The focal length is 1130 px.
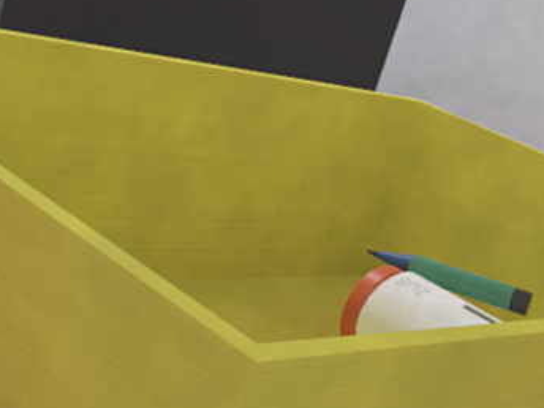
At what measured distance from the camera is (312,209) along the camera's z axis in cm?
94.3

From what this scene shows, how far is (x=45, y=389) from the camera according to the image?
369mm

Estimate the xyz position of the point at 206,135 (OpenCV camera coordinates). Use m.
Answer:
(-0.048, -0.050, 0.822)

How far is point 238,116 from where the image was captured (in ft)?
2.746

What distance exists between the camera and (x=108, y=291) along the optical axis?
0.348m

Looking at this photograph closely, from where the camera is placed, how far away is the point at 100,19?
2.211 m

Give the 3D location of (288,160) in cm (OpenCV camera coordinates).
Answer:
(1.3, -3.5, 89.7)

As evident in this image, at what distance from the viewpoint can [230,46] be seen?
232.0 cm

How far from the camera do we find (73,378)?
0.359 m

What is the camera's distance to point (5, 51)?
676 millimetres

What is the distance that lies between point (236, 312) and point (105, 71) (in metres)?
0.211

